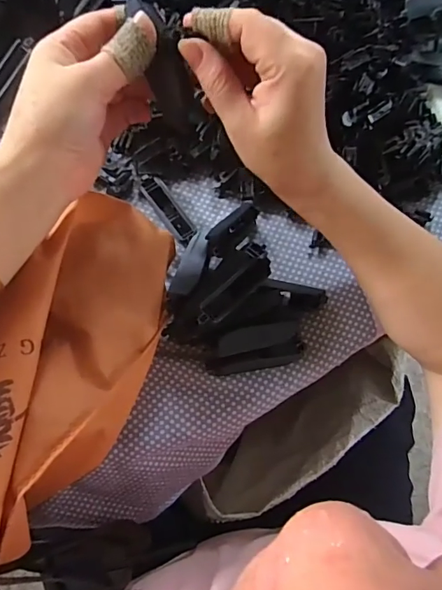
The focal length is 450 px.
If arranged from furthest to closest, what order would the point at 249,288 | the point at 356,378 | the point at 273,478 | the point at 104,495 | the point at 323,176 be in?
the point at 356,378 → the point at 273,478 → the point at 104,495 → the point at 249,288 → the point at 323,176

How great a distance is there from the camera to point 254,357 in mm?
344

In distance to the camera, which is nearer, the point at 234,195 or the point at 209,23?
the point at 209,23

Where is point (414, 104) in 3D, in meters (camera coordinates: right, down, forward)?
(0.156, -0.151, 0.382)

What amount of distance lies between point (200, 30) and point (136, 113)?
7.2cm

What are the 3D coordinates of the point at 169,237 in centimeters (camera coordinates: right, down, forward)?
(-3.8, -4.1, 34.1)

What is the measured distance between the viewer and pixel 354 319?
36.5 cm

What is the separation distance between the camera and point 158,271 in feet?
1.074

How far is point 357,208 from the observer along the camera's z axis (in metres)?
0.308

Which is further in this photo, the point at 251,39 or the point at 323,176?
the point at 323,176

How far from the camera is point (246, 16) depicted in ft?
0.857

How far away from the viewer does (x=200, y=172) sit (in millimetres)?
409

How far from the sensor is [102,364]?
295mm

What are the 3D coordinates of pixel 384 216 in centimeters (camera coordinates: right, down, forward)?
(11.1, -5.2, 31.2)

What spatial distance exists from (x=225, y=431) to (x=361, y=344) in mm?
129

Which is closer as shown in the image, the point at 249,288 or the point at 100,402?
the point at 100,402

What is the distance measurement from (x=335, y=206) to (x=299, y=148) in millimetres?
49

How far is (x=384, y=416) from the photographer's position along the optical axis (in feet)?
1.863

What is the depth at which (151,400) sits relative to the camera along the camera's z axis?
1.124 feet

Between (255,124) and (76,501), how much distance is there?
0.309m

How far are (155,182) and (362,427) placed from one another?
387 millimetres

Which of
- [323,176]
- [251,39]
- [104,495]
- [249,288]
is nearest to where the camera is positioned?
[251,39]

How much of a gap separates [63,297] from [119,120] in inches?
4.87
